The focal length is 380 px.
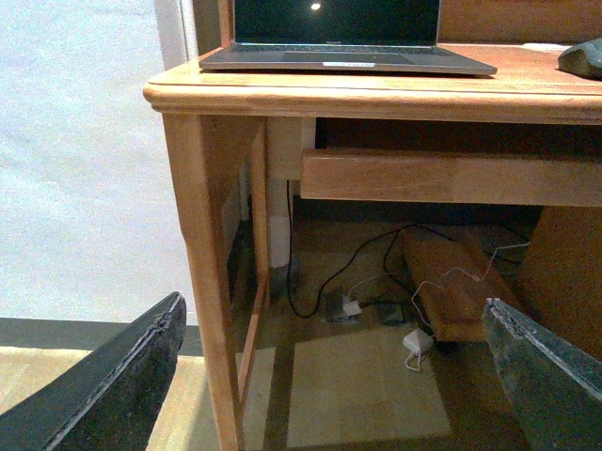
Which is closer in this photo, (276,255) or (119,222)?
(119,222)

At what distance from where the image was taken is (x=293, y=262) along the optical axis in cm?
119.4

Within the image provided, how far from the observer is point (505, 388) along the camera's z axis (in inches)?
3.60

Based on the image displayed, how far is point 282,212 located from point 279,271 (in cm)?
19.3

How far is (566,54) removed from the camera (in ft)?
1.337

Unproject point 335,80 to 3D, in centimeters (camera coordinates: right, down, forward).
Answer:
(3.2, -13.9, 34.6)

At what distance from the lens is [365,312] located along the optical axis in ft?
3.550

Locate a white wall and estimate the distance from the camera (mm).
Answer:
[85, 160], 673 mm

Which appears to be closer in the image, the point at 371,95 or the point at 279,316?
the point at 371,95

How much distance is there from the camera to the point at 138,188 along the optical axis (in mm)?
698

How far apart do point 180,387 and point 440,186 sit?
77.0 cm

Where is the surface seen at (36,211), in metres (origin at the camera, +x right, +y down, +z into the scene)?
(-0.519, -0.037, 0.730)

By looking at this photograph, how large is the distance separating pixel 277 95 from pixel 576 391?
11.51 inches

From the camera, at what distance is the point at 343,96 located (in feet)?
1.029

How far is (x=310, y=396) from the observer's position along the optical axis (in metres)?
0.863

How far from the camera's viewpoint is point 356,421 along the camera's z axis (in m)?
0.819

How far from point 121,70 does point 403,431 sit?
0.882m

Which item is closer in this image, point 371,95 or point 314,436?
point 371,95
